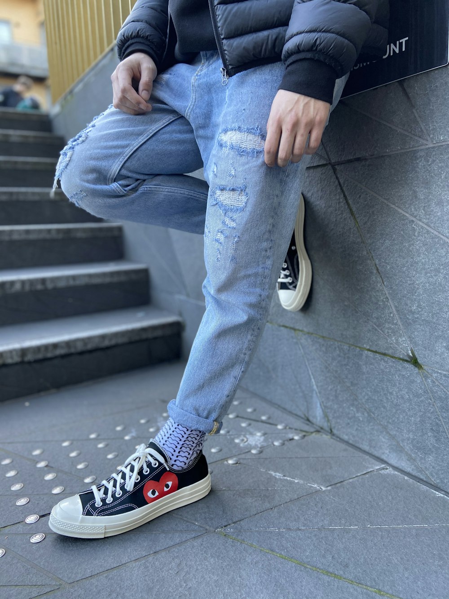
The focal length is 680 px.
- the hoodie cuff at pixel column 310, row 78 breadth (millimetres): 78
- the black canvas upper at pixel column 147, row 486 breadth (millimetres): 100
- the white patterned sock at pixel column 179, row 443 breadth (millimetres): 80
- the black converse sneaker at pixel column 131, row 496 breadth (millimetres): 108
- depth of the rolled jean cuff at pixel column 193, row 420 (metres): 1.17
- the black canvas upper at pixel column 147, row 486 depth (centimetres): 119
